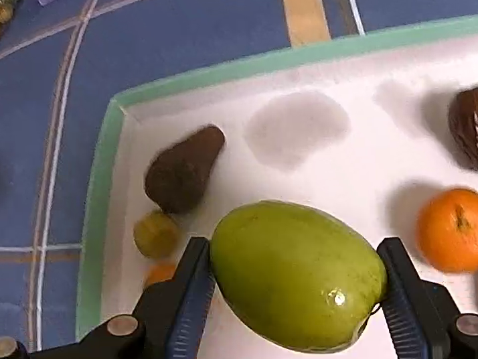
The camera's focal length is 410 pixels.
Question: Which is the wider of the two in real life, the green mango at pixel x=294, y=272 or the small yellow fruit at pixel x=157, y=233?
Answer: The green mango

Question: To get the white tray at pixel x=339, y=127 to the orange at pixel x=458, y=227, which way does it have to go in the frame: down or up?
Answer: Down

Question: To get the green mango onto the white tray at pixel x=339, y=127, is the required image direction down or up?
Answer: Up

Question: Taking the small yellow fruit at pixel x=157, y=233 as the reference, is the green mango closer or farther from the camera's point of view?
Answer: Closer

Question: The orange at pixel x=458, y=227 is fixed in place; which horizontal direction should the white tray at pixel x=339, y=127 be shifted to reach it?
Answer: Right

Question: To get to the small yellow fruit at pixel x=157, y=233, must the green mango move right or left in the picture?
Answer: Left

